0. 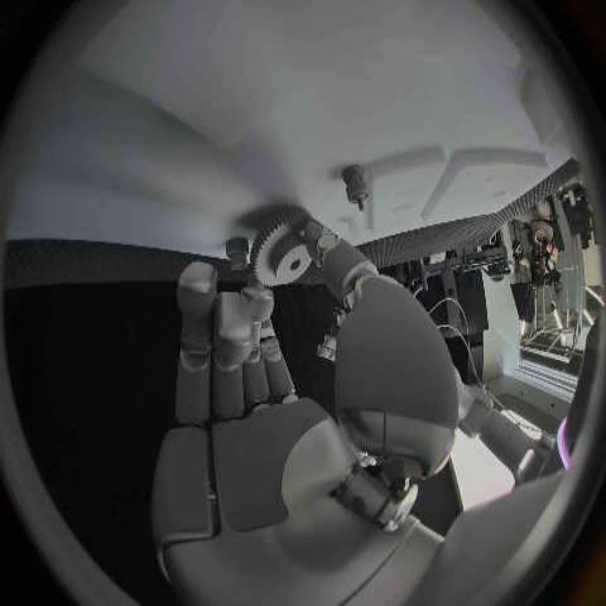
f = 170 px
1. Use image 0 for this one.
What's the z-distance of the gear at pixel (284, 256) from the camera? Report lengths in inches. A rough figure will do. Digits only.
5
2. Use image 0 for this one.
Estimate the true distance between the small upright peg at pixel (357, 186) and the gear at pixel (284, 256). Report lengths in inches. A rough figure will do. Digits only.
3
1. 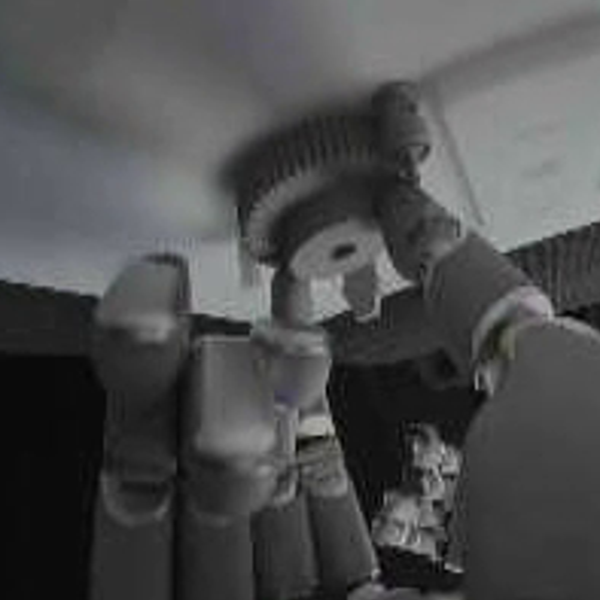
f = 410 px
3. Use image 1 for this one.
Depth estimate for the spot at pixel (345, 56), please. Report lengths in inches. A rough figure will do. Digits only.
4
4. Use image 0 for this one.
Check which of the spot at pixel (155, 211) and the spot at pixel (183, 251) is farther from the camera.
spot at pixel (183, 251)
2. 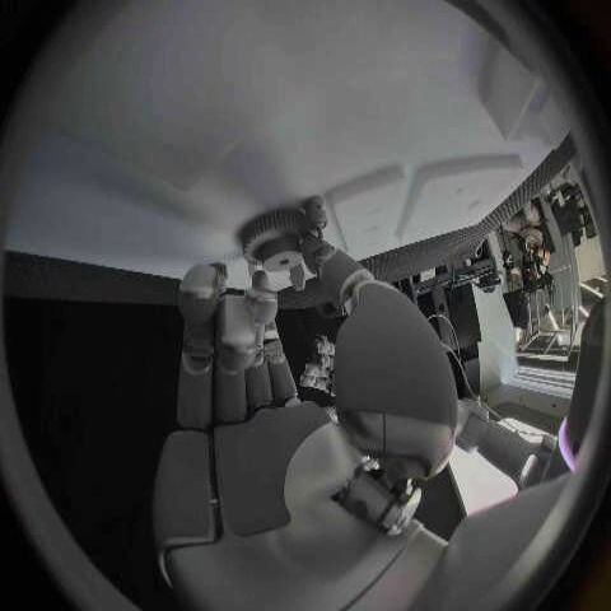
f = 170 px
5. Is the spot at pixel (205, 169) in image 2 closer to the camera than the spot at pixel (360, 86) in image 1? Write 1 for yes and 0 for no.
1
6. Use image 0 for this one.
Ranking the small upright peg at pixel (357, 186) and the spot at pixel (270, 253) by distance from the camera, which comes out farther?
spot at pixel (270, 253)
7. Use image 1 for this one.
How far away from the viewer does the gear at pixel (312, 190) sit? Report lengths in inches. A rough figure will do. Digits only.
5
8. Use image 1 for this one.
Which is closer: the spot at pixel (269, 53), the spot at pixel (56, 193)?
spot at pixel (269, 53)
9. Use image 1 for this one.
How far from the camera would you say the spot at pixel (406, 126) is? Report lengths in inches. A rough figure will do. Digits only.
4
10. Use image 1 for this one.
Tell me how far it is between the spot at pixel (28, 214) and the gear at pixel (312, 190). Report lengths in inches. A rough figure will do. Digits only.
4
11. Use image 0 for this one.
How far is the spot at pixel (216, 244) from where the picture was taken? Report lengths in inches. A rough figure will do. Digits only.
6
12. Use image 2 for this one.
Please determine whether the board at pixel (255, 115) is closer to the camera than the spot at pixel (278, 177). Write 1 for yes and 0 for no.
1
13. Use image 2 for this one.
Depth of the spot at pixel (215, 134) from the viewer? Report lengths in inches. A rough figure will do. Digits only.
2
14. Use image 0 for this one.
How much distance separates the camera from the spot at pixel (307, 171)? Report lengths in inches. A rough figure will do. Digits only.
3
